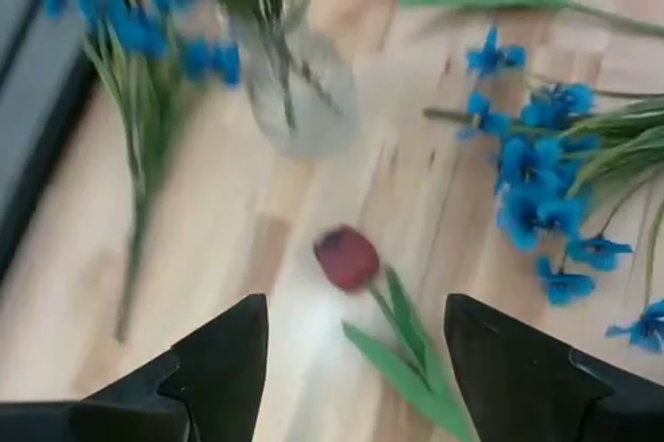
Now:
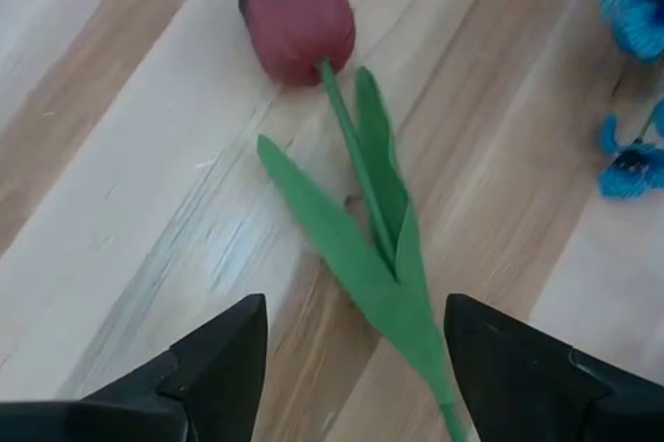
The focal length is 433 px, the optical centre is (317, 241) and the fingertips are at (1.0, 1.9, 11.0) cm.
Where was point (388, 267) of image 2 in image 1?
[424, 383]
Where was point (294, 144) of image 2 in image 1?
[362, 322]
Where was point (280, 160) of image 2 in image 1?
[356, 333]
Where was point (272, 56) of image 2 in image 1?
[338, 281]
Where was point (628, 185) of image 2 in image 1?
[563, 296]
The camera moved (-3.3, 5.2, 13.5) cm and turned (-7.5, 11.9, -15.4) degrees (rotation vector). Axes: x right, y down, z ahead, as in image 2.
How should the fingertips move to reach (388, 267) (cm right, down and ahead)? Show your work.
In image 1: (424, 383)
Lens distortion: small
Corrected for the turn = (424, 383) rotated by (7.5, -11.9, 15.4) degrees = (299, 331)
Parallax in x = 299 − 388 = -89 px
Pixels from centre = 299 − 317 = -18 px
Depth = (focal length × move right − pixels from centre × move ahead) ÷ parallax = (433 × (-3.3) − (-18) × 13.5) ÷ (-89) = (-1428.9 − (-243)) ÷ (-89) = -1185.9 ÷ (-89) = 13.3 cm
Right of the camera = (x − centre x) × depth ÷ focal length = (388 − 317) × 13.3 ÷ 433 = 2.2 cm
Down from the camera = (y − centre y) × depth ÷ focal length = (267 − 241) × 13.3 ÷ 433 = 0.8 cm
Offset = (right, down, depth) − fingertips = (2.2, 0.8, 13.3) − (1.0, 1.9, 11.0) = (1.2, -1.1, 2.3) cm
Is that point where the fingertips would close? no
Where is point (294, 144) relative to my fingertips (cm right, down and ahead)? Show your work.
In image 1: (362, 322)
Lens distortion: small
Corrected for the turn = (362, 322) rotated by (7.5, -11.9, 15.4) degrees = (257, 262)
Parallax in y = 262 − 144 = 118 px
Pixels from centre = 262 − 241 = 21 px
Depth = (focal length × move down − pixels from centre × move ahead) ÷ parallax = (433 × 5.2 − 21 × 13.5) ÷ 118 = (2251.6 − 283.5) ÷ 118 = 1968.1 ÷ 118 = 16.7 cm
Right of the camera = (x − centre x) × depth ÷ focal length = (294 − 317) × 16.7 ÷ 433 = -0.9 cm
Down from the camera = (y − centre y) × depth ÷ focal length = (144 − 241) × 16.7 ÷ 433 = -3.7 cm
Offset = (right, down, depth) − fingertips = (-0.9, -3.7, 16.7) − (1.0, 1.9, 11.0) = (-1.9, -5.6, 5.7) cm
Is that point where the fingertips would close? no
